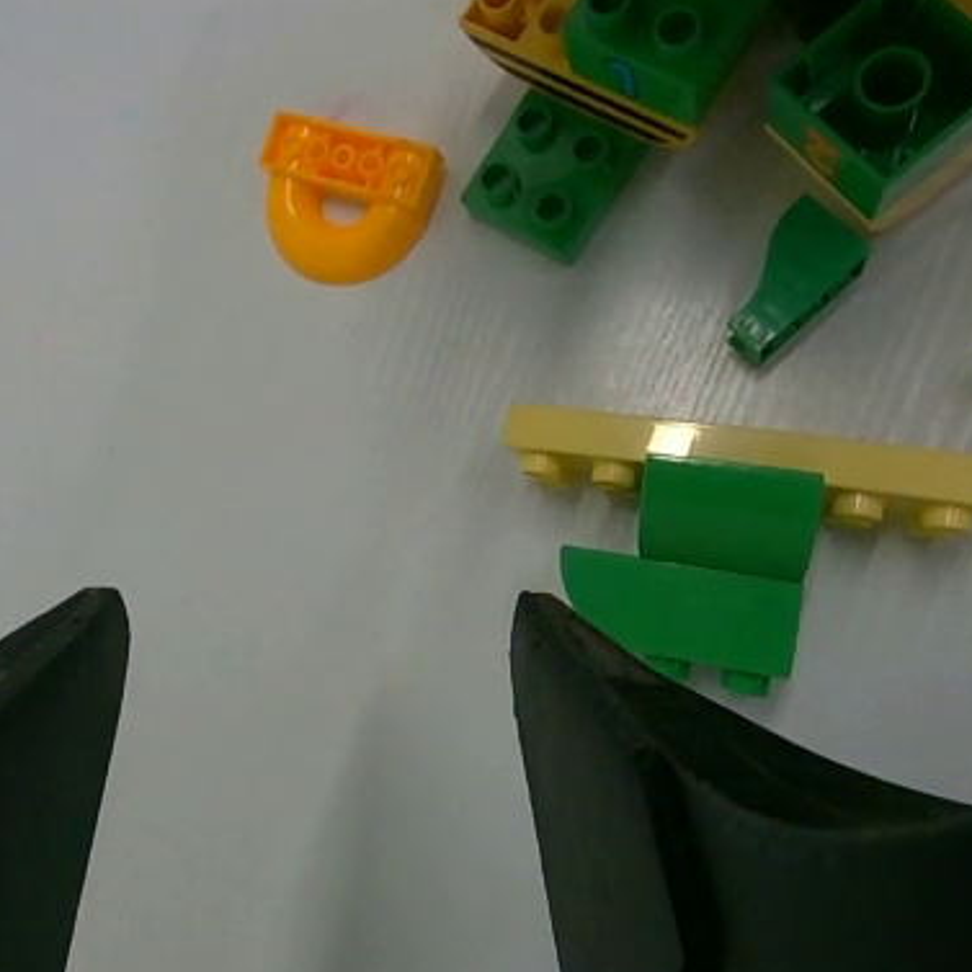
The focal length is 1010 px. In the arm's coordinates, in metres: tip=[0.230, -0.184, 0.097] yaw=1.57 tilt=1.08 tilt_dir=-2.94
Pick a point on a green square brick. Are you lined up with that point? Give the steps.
Green square brick: pixel (903, 81)
Spot straight below the gripper: (481, 628)
Error right in the image ≈ 0.095 m
Error up in the image ≈ 0.101 m
Image right, in the arm's axes = (cos(yaw), sin(yaw)) = (cos(1.57), sin(1.57)) = (0.001, 1.000)
Image up, in the arm's axes = (-sin(yaw), cos(yaw)) = (-1.000, 0.001)
Move = error right × image right + error up × image up = 0.095 × (0.001, 1.000) + 0.101 × (-1.000, 0.001) = (-0.101, 0.095) m
Goal = tip + move = (0.230, -0.184) + (-0.101, 0.095) = (0.129, -0.089) m
Length of the move = √((-0.101)² + 0.095²) = 0.139 m
Lined up (within 0.02 m)? 0.139 ≥ 0.02, so no
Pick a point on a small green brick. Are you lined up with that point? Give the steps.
Small green brick: pixel (813, 261)
Spot straight below the gripper: (481, 628)
Error right in the image ≈ 0.079 m
Error up in the image ≈ 0.076 m
Image right, in the arm's axes = (cos(yaw), sin(yaw)) = (cos(1.57), sin(1.57)) = (0.001, 1.000)
Image up, in the arm's axes = (-sin(yaw), cos(yaw)) = (-1.000, 0.001)
Move = error right × image right + error up × image up = 0.079 × (0.001, 1.000) + 0.076 × (-1.000, 0.001) = (-0.076, 0.079) m
Goal = tip + move = (0.230, -0.184) + (-0.076, 0.079) = (0.154, -0.105) m
Length of the move = √((-0.076)² + 0.079²) = 0.110 m
Lined up (within 0.02 m)? 0.110 ≥ 0.02, so no
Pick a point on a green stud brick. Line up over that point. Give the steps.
Green stud brick: pixel (555, 171)
Spot straight below the gripper: (481, 628)
Error right in the image ≈ 0.024 m
Error up in the image ≈ 0.109 m
Image right, in the arm's axes = (cos(yaw), sin(yaw)) = (cos(1.57), sin(1.57)) = (0.001, 1.000)
Image up, in the arm's axes = (-sin(yaw), cos(yaw)) = (-1.000, 0.001)
Move = error right × image right + error up × image up = 0.024 × (0.001, 1.000) + 0.109 × (-1.000, 0.001) = (-0.109, 0.024) m
Goal = tip + move = (0.230, -0.184) + (-0.109, 0.024) = (0.121, -0.160) m
Length of the move = √((-0.109)² + 0.024²) = 0.112 m
Lined up before moving (within 0.02 m)? 0.112 ≥ 0.02, so no
